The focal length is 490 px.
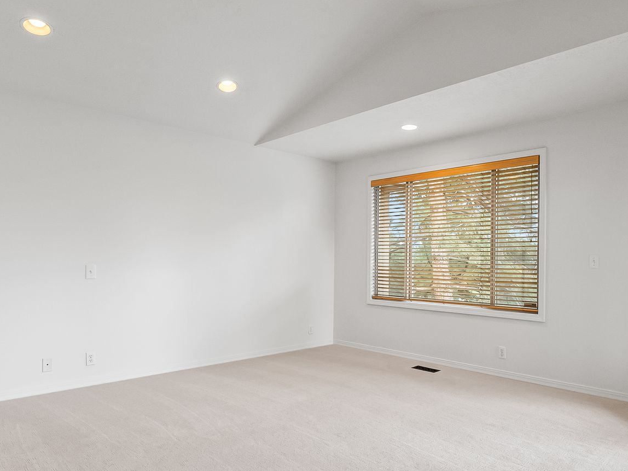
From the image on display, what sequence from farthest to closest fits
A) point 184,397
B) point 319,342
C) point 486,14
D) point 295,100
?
point 319,342, point 295,100, point 184,397, point 486,14

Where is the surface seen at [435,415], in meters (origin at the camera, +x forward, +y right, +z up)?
(3.52, 0.91, -1.34)

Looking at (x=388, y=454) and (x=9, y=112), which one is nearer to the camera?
(x=388, y=454)

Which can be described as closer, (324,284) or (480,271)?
(480,271)

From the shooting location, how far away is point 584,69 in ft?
10.8

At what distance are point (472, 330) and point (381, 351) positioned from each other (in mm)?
1323

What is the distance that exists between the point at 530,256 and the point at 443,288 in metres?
1.08

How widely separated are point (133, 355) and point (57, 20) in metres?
2.88

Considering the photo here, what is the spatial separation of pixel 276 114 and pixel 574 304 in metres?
3.39

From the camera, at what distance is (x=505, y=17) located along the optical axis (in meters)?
3.34

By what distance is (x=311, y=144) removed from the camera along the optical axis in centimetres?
562

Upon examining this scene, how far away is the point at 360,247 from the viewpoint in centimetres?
624

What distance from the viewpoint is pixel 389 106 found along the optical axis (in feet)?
13.7

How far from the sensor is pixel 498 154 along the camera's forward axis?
4850 mm

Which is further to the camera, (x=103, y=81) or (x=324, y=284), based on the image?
(x=324, y=284)

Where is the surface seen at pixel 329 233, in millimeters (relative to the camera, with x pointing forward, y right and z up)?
(6534, 229, 17)

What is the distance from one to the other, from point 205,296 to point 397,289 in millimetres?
2226

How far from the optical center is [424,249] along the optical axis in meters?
5.61

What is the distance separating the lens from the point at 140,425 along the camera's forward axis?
3417 mm

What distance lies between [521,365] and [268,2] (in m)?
3.81

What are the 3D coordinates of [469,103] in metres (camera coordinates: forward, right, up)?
(4.05, 1.31, 1.10)

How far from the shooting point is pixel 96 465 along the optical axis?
2.79 m

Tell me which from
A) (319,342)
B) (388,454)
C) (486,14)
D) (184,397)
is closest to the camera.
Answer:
(388,454)
